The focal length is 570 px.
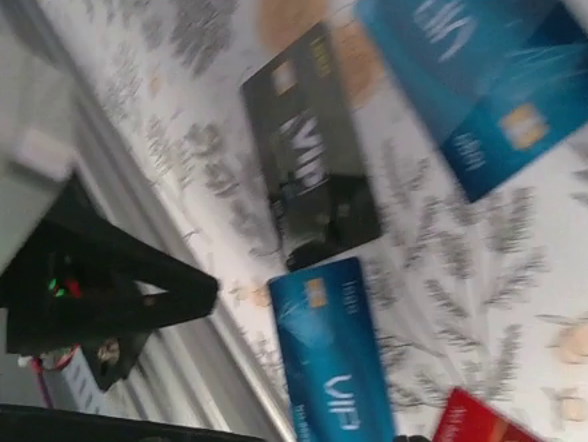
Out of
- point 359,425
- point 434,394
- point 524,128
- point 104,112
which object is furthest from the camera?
point 104,112

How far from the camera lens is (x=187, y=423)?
28.6 centimetres

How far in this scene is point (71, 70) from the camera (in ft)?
1.225

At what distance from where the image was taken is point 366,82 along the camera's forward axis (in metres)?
0.206

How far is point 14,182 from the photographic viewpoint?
0.103 metres

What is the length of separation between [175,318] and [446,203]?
0.104 metres

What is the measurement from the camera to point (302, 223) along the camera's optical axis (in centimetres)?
23.0

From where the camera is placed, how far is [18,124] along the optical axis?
0.100 metres

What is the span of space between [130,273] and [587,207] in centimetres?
13.9

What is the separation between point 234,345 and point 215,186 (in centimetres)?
7.5

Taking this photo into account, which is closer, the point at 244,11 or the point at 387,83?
the point at 387,83

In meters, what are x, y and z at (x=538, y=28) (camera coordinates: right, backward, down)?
(0.068, -0.164, -0.053)

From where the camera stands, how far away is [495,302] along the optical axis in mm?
174

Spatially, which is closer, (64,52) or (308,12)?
(308,12)

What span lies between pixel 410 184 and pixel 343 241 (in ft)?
0.115

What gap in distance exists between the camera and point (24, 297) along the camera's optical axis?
18.3cm

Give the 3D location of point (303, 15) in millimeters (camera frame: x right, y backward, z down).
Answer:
(3, -228, -79)

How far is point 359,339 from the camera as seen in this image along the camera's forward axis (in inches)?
8.28

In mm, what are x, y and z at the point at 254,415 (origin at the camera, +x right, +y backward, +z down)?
(-18, -253, 88)

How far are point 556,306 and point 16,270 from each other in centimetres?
16.2

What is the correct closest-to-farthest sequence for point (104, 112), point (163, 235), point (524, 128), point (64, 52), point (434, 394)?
1. point (524, 128)
2. point (434, 394)
3. point (163, 235)
4. point (104, 112)
5. point (64, 52)

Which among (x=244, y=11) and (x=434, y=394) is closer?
(x=434, y=394)

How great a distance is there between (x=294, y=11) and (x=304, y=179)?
0.217 feet
